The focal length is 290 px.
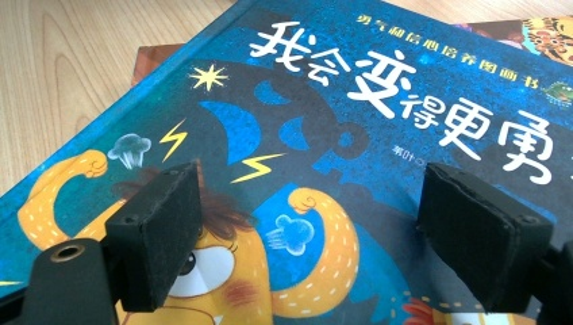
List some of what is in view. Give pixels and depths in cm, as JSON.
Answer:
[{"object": "blue monster book", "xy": [325, 136], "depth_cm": 12.0}]

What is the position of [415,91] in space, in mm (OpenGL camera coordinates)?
(58, 32, -131)

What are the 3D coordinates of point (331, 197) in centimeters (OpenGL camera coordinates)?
(1.7, -1.3, -10.7)

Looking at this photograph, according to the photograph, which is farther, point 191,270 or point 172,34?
point 172,34

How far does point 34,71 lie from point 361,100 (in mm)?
197

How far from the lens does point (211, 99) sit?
12.9 cm

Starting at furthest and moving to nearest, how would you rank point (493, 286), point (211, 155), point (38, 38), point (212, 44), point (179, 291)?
point (38, 38), point (212, 44), point (211, 155), point (179, 291), point (493, 286)

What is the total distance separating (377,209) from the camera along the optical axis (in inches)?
4.11

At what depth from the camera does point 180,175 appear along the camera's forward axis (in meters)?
0.08

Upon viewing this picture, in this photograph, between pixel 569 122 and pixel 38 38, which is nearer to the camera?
pixel 569 122

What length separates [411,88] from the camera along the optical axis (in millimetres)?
132

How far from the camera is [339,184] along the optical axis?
109mm

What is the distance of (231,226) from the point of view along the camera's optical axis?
0.333 ft

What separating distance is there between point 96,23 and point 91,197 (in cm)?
15.6

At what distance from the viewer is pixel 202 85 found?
13.3 cm

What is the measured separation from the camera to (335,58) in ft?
0.46

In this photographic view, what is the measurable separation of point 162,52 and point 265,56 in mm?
58

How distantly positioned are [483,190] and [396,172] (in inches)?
1.58
